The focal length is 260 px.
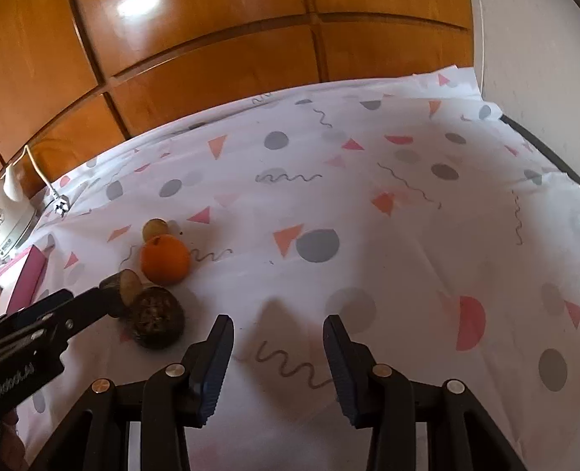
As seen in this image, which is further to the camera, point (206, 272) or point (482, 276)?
point (206, 272)

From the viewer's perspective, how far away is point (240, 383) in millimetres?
121

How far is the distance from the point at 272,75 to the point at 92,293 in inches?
16.59

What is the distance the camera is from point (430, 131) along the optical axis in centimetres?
28.5

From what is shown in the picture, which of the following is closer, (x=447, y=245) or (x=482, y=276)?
(x=482, y=276)

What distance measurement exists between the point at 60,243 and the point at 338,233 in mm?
350

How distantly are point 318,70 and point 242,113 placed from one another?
16.0 cm

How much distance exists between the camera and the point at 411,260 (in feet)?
0.524

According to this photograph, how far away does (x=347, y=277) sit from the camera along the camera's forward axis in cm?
16.0

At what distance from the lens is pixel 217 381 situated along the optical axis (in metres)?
0.080

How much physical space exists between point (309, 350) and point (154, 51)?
48.0 centimetres

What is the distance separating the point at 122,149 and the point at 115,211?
0.196m

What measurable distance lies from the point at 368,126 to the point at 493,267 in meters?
0.226

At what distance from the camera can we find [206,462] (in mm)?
87

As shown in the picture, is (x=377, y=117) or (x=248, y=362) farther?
(x=377, y=117)

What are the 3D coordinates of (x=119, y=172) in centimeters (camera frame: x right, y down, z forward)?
(-28.3, -11.2, 35.4)

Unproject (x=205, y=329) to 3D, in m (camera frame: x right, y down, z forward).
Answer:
(-0.053, 0.059, 0.148)

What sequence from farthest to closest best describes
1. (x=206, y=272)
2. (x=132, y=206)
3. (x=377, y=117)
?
(x=377, y=117) → (x=132, y=206) → (x=206, y=272)

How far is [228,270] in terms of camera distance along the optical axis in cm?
18.1

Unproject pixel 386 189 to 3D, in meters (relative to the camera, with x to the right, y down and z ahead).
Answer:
(0.085, -0.042, 0.216)

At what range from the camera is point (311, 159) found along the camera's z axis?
0.268 m

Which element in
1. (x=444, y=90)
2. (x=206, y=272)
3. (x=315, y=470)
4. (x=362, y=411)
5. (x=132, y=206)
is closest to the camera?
(x=362, y=411)

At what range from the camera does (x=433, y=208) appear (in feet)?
0.625
